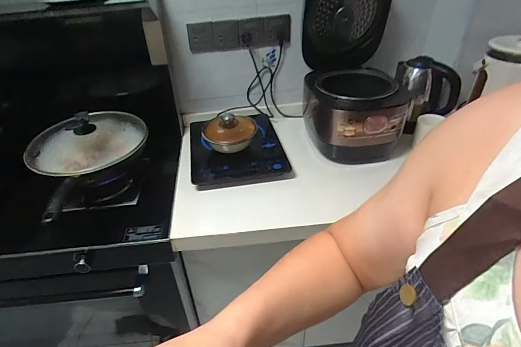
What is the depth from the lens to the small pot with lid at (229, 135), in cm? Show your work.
Edge pixels: (201, 132), (257, 132)
Actual size parallel to the image plane ≈ 17.7 cm
Size in pixels = 257 - 201 = 56 px
Focal length ≈ 320 px
Distance = focal length × actual size / size in pixels = 320 × 17.7 / 56 = 101.1 cm
